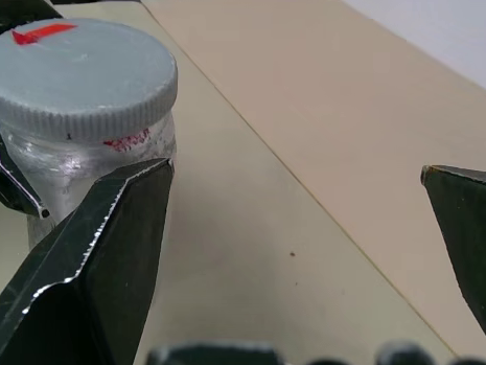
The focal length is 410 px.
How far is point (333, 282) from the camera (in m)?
0.284
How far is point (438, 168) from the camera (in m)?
0.094
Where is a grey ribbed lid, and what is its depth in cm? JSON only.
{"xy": [97, 81], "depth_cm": 9.7}
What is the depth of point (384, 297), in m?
0.281
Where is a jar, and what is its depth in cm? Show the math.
Pixel: (78, 94)
Edges: (6, 142), (176, 88)
Size in pixels = sqrt((176 - 6)^2 + (142 - 88)^2) = 178 px
Actual size ≈ 4.1 cm
Depth = focal length * actual size / size in pixels = 410 * 4.1 / 178 = 9.4 cm
